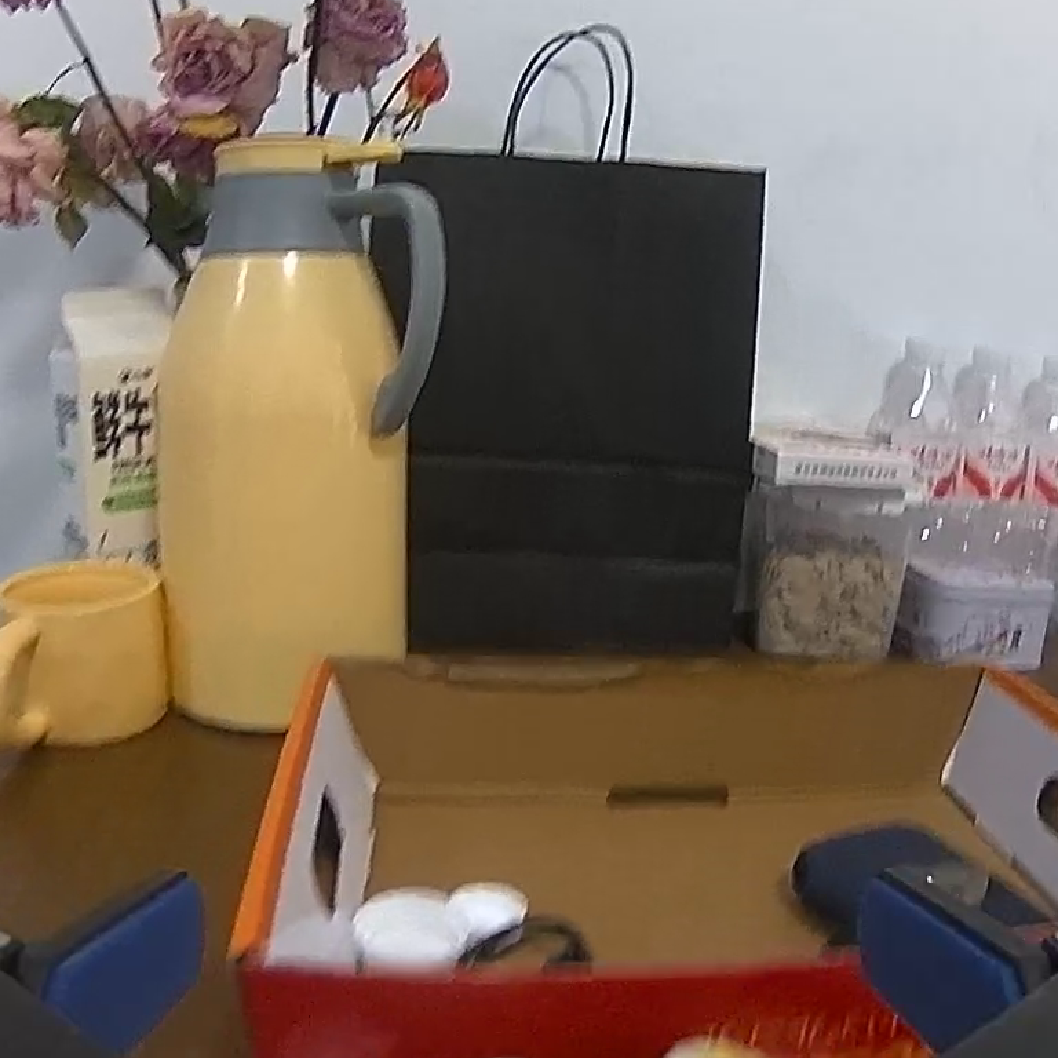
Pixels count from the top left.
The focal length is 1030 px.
Question: Suppose the camera faces due south. Is the yellow mug on the east or west side of the yellow jug?
Answer: east

Question: For a viewer looking at a mirror reflection of this photo, which item sits on the right-hand side, the yellow jug or the yellow mug?
Answer: the yellow mug

Question: Ranking the objects by how close they appear to the image's bottom edge, closest first, does the yellow jug rank above the yellow mug?
Answer: no

